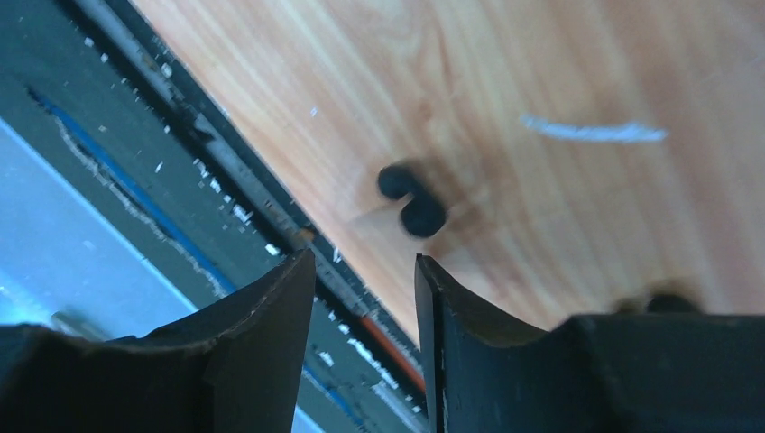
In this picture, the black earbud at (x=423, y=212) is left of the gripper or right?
right
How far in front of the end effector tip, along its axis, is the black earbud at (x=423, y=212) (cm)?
0.7 cm
